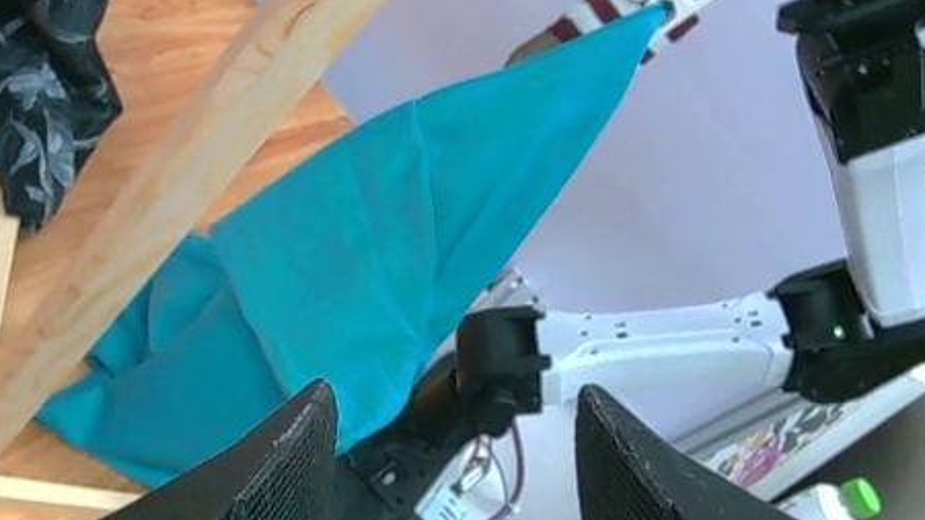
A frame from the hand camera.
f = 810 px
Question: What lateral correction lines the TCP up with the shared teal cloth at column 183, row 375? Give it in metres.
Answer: left: 0.158 metres

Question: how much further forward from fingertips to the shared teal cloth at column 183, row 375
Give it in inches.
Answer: 7.1 inches

